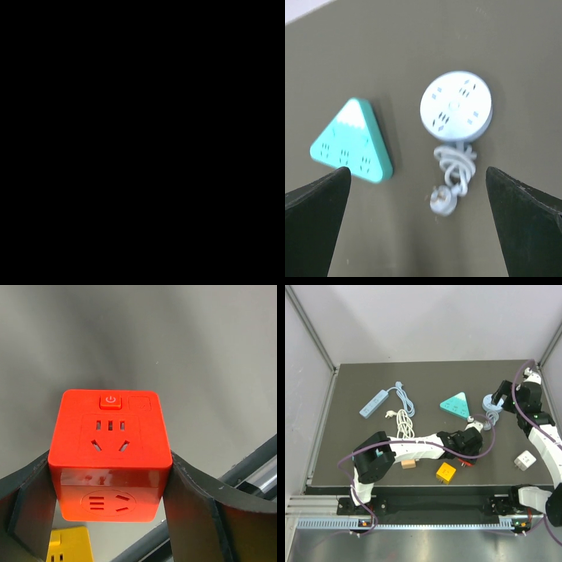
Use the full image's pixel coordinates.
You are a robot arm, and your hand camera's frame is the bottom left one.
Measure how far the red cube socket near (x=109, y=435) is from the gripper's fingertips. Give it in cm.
3.3cm
